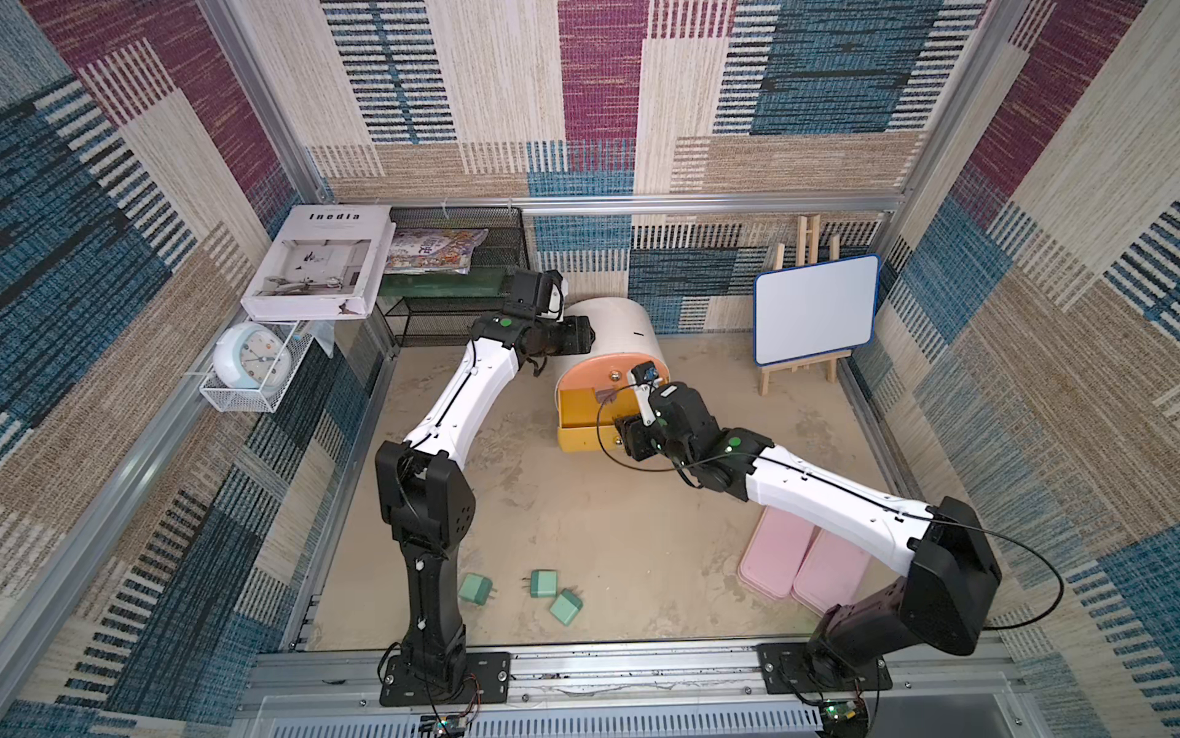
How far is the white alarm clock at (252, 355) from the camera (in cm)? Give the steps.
Opposite edges: (252, 321), (252, 389)
Real size ≈ 9.7 cm
Size in pixels = 389 - 321 = 68 px
Focal length ≈ 470 px
Depth = focal length * real size / size in pixels = 470 * 9.7 / 68 = 67.0 cm
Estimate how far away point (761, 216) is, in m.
1.016
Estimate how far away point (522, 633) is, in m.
0.799
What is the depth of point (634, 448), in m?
0.724
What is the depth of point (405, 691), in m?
0.739
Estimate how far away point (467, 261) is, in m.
0.840
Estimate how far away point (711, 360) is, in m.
1.192
